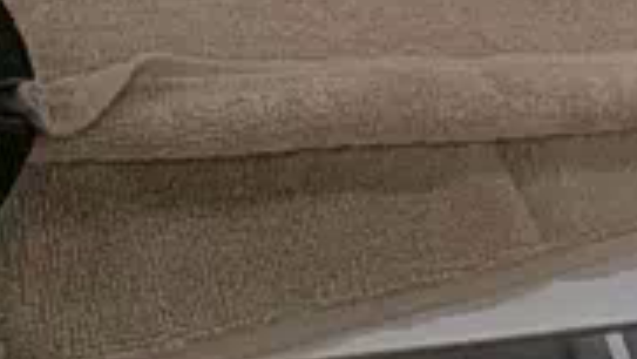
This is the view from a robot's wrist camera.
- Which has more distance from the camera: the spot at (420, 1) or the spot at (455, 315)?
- My answer is the spot at (420, 1).
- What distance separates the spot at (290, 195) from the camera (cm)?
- 24.9 cm, roughly.
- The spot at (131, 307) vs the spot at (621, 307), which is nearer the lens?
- The spot at (131, 307) sits closer.
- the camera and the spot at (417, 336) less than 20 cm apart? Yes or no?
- No.
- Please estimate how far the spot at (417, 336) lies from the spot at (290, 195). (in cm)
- My estimate is 5.9 cm.
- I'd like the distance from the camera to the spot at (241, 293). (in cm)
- Looks like 22.8 cm.
